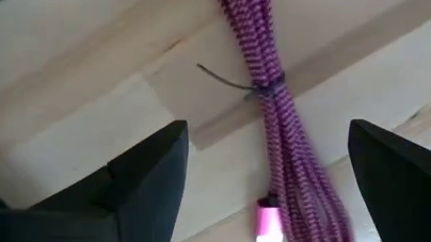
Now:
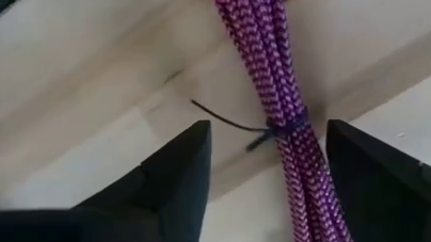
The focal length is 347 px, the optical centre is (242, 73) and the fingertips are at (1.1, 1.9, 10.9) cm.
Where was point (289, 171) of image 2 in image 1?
[270, 125]
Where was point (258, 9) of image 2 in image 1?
out of view
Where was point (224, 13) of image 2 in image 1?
out of view
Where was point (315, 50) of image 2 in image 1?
[291, 25]
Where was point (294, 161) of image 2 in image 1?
[275, 116]
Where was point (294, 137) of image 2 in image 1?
[275, 94]
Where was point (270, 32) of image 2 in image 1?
[259, 11]
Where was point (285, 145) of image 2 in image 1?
[267, 101]
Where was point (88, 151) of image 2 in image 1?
[94, 111]
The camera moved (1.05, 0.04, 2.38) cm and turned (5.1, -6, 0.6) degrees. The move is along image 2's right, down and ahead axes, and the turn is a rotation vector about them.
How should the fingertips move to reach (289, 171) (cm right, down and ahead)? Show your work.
Same point in image 1: (270, 125)
Lens distortion: small
Without the rotation = (270, 125) rotated by (-5.1, 6, -0.6) degrees = (309, 158)
Disparity in x = 309 − 289 = 20 px
Pixels from centre = 309 − 242 = 67 px
Depth = (focal length × move right − pixels from centre × move ahead) / disparity = (347 × 1.05 − 67 × 2.38) / 20 = (364.35 − 159.46) / 20 = 204.89 / 20 = 10.2 cm
Right of the camera = (x − centre x) × depth / focal length = (289 − 242) × 10.2 / 347 = 1.4 cm
Down from the camera = (y − centre y) × depth / focal length = (171 − 73) × 10.2 / 347 = 2.9 cm
Offset = (right, down, depth) − fingertips = (1.4, 2.9, 10.2) − (1.1, 1.9, 10.9) = (0.3, 1.0, -0.7) cm
Between the fingers? yes
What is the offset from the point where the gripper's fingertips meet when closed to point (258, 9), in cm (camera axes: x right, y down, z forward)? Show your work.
Same point in image 1: out of view, so can't triangulate
Depth ≈ 9.7 cm
Right of the camera = (x − centre x) × depth / focal length = (258 − 242) × 9.7 / 347 = 0.4 cm
Down from the camera = (y − centre y) × depth / focal length = (9 − 73) × 9.7 / 347 = -1.8 cm
Offset = (right, down, depth) − fingertips = (0.4, -1.8, 9.7) − (1.1, 1.9, 10.9) = (-0.7, -3.7, -1.2) cm
Between the fingers? no
